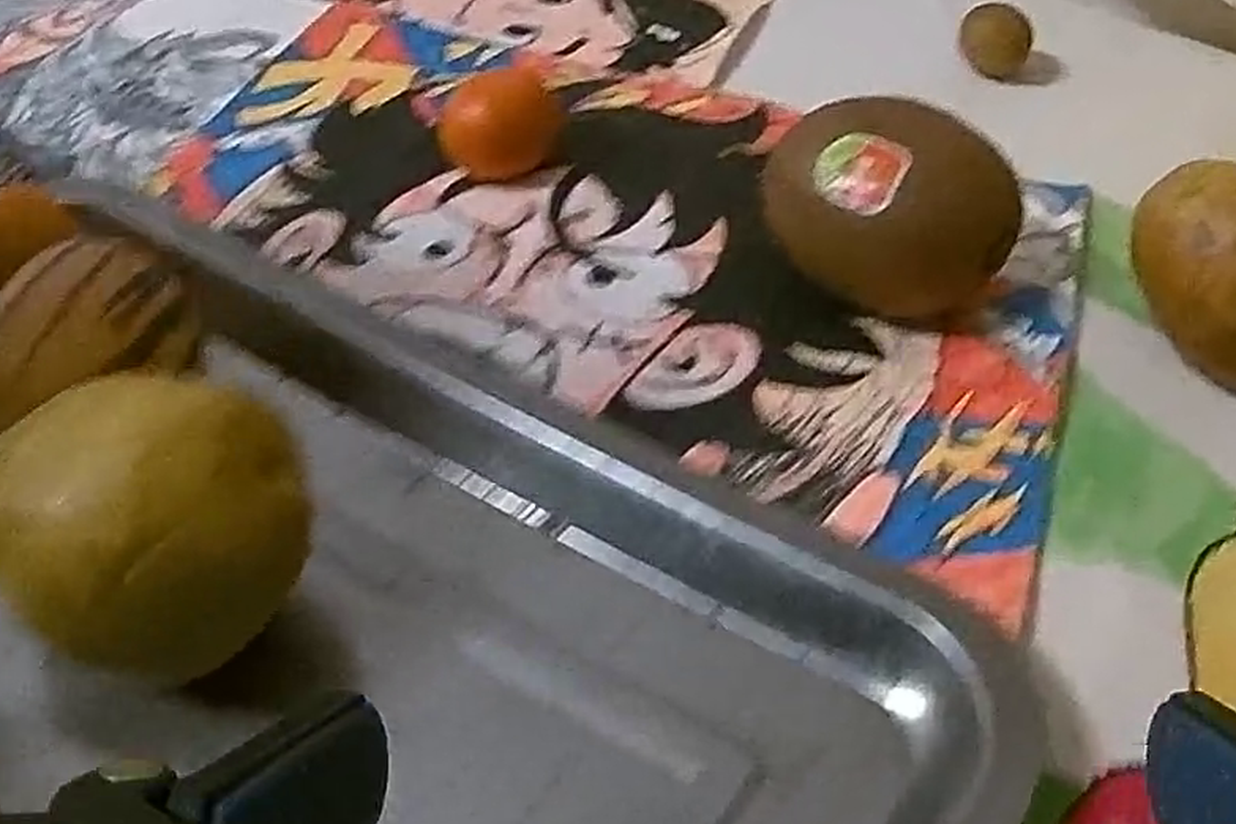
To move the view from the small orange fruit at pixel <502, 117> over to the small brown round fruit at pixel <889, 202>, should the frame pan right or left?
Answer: right
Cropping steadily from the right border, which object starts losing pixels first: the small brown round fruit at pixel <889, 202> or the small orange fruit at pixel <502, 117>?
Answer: the small brown round fruit
